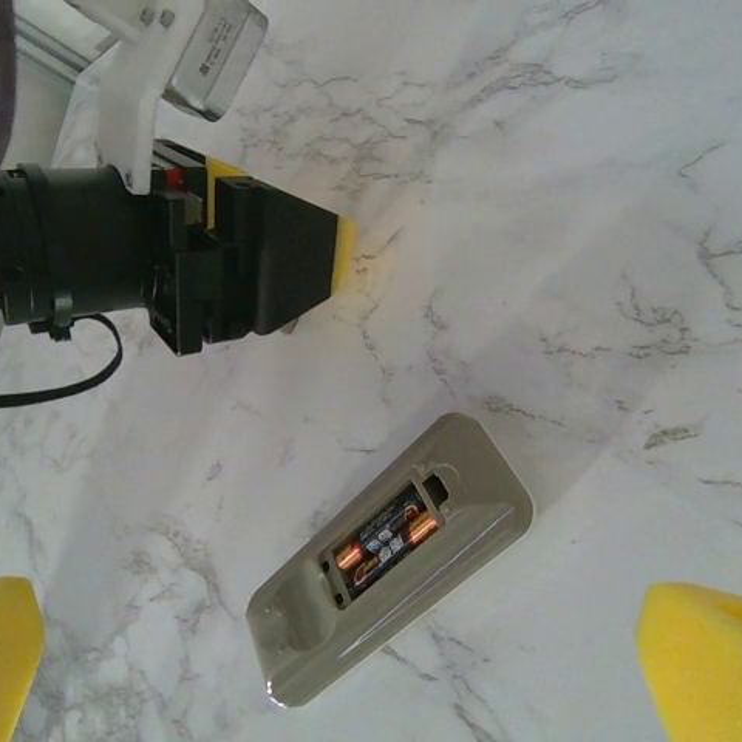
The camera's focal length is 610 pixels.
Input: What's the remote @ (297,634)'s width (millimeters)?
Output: 48 millimeters wide.
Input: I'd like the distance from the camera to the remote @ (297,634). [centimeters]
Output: Depth: 22.8 centimeters.
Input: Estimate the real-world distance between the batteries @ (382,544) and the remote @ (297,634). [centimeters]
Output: Straight line: 5.0 centimeters.
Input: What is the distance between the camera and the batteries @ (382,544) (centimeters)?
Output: Maybe 21.4 centimeters.
